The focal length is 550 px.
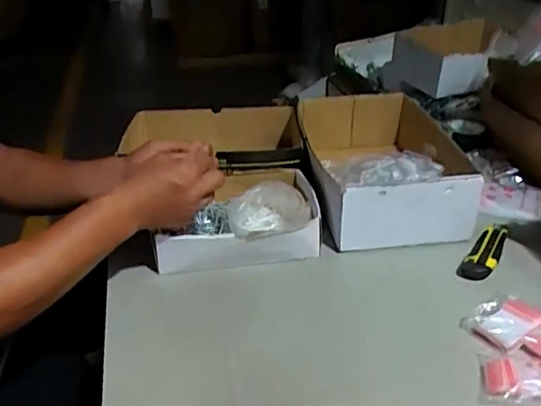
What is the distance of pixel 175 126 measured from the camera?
1026 millimetres

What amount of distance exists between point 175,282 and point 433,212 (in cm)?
36.2

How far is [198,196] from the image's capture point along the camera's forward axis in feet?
2.199

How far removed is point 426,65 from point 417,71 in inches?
0.83

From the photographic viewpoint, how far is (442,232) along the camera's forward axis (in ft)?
2.531

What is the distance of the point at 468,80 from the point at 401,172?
393 millimetres

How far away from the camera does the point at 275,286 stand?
0.752 m

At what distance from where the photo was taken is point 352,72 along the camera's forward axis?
4.419 ft

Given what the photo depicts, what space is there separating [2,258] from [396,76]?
2.980ft

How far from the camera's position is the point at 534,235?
0.802 metres

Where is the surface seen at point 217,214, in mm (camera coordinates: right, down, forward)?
(-75, 16, 780)

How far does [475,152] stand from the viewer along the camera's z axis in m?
0.974

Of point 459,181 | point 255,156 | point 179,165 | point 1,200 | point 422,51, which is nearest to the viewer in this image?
point 179,165

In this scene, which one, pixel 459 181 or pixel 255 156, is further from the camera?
pixel 255 156

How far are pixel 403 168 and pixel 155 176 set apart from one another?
37.7 centimetres

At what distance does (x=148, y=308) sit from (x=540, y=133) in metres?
0.665

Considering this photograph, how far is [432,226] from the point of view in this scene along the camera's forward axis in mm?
765

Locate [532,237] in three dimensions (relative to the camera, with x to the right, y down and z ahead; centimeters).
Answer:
(37.9, 5.0, 80.2)

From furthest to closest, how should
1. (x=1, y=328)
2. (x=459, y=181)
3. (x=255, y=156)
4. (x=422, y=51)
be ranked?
(x=422, y=51), (x=255, y=156), (x=459, y=181), (x=1, y=328)

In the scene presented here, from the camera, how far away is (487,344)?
0.620 meters

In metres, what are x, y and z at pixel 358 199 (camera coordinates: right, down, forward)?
(0.113, -0.005, 0.709)

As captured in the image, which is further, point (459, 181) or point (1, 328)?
point (459, 181)
